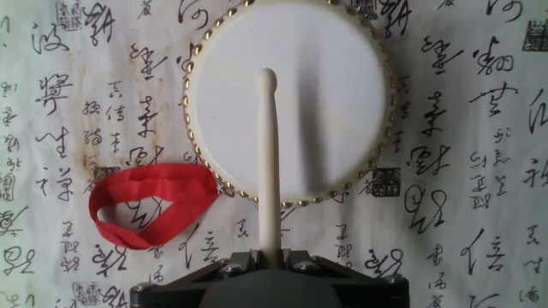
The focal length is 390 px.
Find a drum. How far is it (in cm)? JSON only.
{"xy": [306, 38], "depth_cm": 28.0}
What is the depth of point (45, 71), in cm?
41.6
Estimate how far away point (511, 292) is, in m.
0.41
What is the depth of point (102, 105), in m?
0.41
